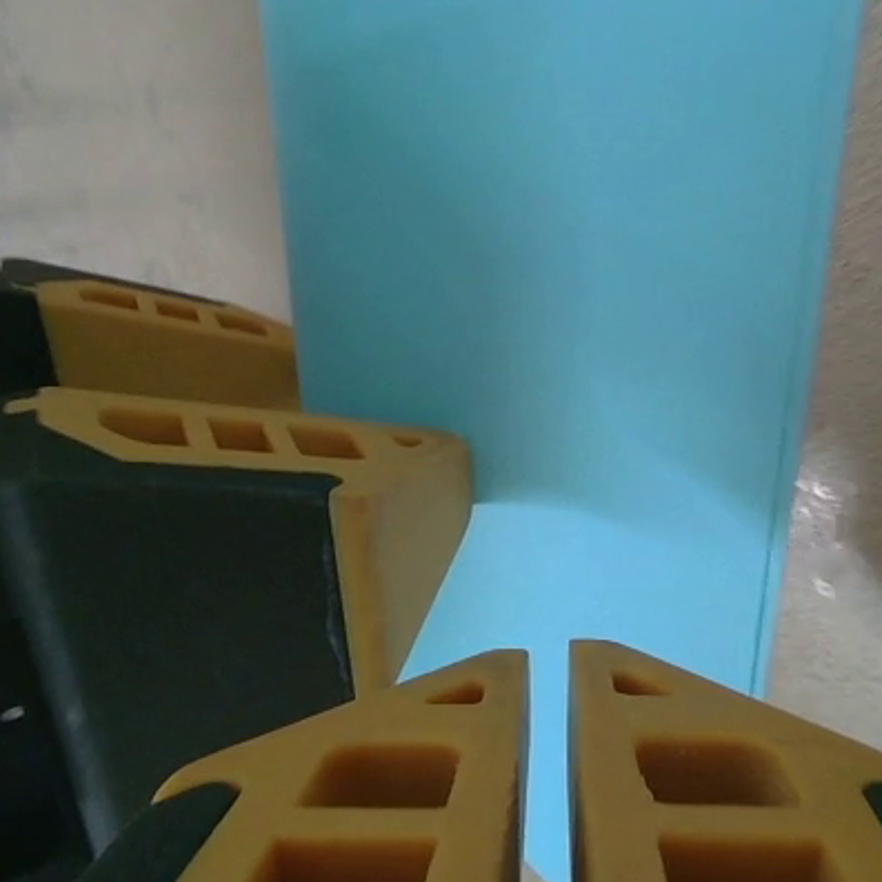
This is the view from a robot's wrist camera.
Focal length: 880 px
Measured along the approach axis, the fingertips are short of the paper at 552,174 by 4.9 centimeters.
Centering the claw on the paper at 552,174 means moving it 0.0 centimeters left and 4.3 centimeters up.
